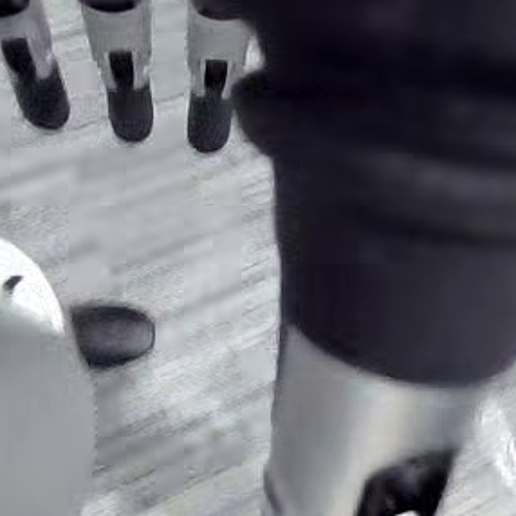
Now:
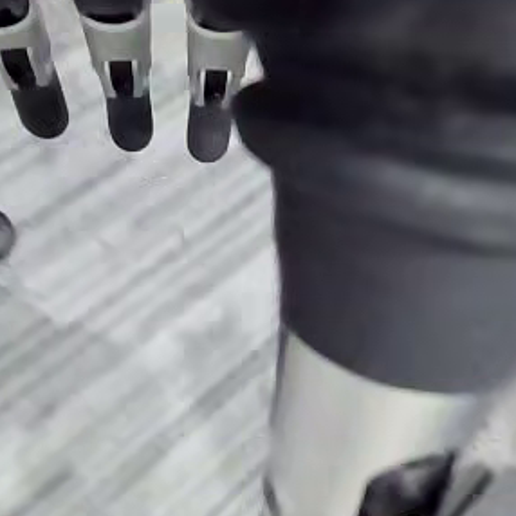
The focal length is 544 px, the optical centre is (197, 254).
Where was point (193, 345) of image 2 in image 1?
hidden
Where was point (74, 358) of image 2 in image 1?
[181, 460]
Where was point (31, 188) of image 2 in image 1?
[179, 287]
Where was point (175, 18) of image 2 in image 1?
hidden
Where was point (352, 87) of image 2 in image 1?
on the gripper
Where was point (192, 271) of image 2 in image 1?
hidden
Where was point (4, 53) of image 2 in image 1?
on the gripper
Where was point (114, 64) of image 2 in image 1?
on the gripper
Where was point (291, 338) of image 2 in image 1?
on the gripper
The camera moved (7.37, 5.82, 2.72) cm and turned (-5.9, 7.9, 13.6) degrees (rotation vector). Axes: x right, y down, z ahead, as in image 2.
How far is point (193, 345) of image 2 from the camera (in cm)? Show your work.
Same point in image 1: hidden, so can't triangulate
Estimated depth ~ 59.6 cm
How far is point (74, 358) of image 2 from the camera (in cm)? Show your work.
Same point in image 1: (181, 460)
Lens distortion: small
Corrected for the turn = (181, 460) rotated by (5.9, -7.9, -13.6) degrees = (149, 407)
Shift in x = 149 - 74 = 75 px
Pixels from centre = 149 - 197 = -48 px
Depth = (focal length * move right - pixels from centre * move ahead) / shift = (544 * 7.37 - (-48) * 2.72) / 75 = (4009.28 - (-130.56)) / 75 = 4139.84 / 75 = 55.2 cm
